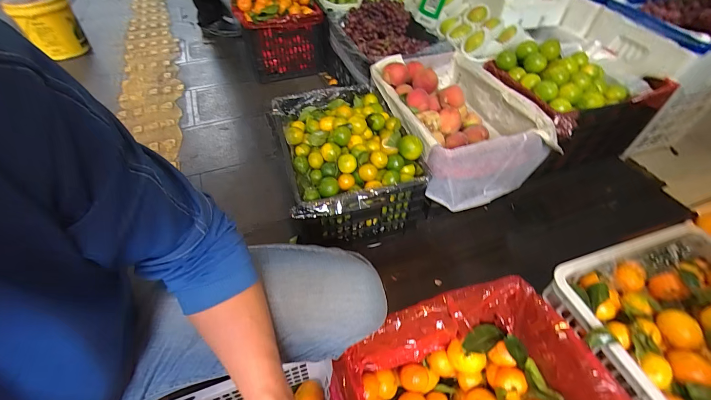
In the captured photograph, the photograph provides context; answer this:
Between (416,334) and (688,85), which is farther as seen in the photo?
(688,85)

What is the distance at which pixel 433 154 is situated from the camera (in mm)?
845

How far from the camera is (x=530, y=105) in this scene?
3.136 ft

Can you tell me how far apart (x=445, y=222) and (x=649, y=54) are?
0.876 m

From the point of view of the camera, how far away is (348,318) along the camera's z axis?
0.442 m

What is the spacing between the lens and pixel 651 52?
106.9 centimetres

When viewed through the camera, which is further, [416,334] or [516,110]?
[516,110]

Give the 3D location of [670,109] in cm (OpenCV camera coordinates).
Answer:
(113.1, -32.6, 118.7)

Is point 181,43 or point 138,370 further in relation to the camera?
point 181,43

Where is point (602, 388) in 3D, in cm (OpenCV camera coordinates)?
(34.0, 26.0, 45.6)

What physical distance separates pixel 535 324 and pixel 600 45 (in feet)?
3.671

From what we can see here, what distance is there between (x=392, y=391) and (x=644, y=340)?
1.334 ft

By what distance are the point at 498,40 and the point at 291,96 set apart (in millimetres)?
737

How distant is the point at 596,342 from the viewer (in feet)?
1.590

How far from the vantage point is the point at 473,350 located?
0.603m

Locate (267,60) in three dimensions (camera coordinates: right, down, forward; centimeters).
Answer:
(-37.6, -60.0, 142.0)

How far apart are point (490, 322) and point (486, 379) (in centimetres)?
10.3

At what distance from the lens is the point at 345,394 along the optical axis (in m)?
0.465

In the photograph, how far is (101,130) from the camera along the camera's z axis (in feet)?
0.737

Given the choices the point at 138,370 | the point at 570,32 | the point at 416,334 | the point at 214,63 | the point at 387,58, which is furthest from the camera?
the point at 214,63

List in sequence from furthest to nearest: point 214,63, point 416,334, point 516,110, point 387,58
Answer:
point 214,63 → point 387,58 → point 516,110 → point 416,334

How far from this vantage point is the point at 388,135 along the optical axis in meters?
0.902

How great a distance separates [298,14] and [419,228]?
38.32 inches
